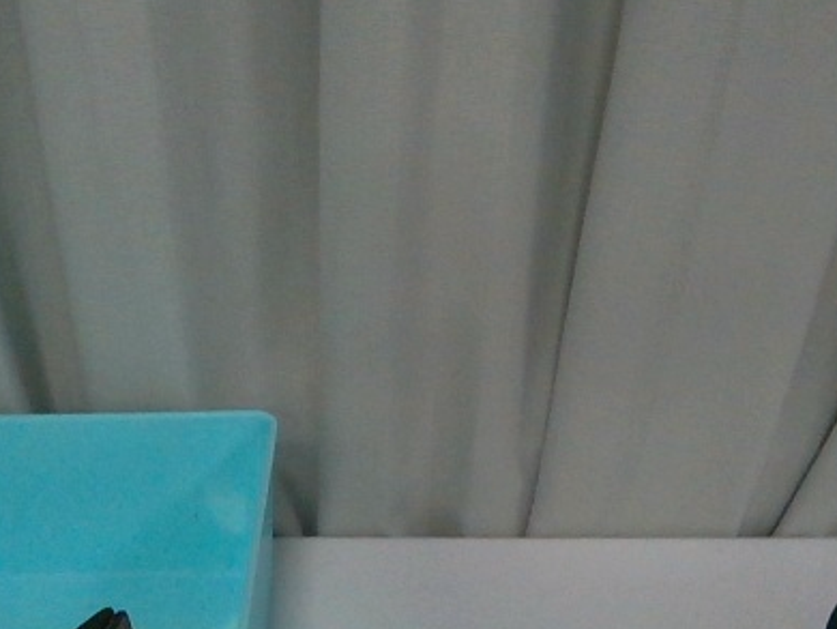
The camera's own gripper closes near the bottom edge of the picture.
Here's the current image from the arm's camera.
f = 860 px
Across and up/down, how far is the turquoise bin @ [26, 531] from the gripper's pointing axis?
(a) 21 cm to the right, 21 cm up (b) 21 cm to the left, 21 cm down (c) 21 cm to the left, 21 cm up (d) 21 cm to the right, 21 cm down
b
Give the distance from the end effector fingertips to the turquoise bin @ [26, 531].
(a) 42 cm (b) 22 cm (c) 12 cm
a
